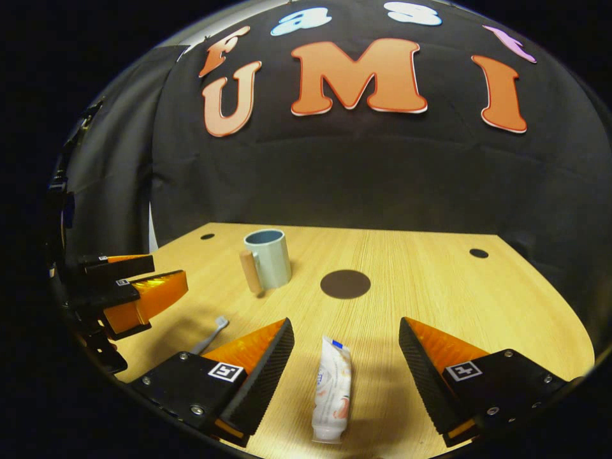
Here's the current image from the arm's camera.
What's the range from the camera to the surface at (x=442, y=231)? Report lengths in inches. 19.3 inches.
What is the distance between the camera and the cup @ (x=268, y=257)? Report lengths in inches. 13.3 inches.
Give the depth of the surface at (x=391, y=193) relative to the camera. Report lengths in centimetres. 49.8 centimetres.
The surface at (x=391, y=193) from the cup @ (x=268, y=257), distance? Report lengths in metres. 0.368 metres.
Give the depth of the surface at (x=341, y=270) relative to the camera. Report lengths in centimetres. 39.6 centimetres.
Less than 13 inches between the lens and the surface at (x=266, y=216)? No.
